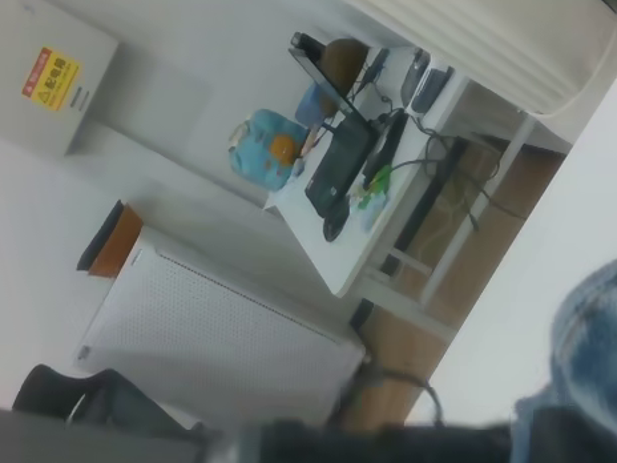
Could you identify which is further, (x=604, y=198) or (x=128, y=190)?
(x=128, y=190)

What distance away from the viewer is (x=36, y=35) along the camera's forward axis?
2919 millimetres

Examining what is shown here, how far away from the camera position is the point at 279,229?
328.9 centimetres

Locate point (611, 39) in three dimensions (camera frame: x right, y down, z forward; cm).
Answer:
(33.5, -21.3, 90.5)

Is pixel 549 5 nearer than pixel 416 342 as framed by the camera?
Yes

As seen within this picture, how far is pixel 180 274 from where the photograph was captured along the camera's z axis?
9.833 feet

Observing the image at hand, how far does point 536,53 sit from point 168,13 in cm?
230.2

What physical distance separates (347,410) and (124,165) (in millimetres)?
1318

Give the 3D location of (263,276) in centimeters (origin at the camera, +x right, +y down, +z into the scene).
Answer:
(-18.4, 18.5, 333.5)

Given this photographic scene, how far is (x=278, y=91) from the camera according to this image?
311.6 centimetres

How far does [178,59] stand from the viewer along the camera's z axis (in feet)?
9.957

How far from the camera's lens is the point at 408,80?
184.8cm

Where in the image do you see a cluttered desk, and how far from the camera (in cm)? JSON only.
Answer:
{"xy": [353, 197], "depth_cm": 187.3}

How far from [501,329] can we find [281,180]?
2.024 meters

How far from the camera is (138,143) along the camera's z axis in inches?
122.40

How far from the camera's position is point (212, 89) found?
308.7cm

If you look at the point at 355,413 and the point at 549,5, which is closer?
the point at 549,5

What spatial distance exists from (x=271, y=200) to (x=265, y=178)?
0.279 ft
